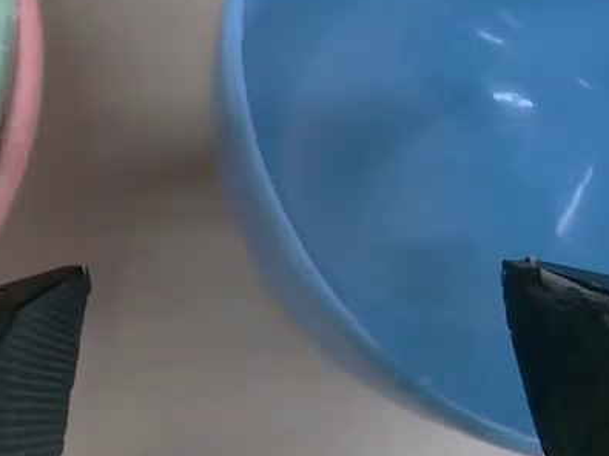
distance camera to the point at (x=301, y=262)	10.0 cm.
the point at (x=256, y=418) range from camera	13.3 cm.
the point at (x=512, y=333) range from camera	10.4 cm.
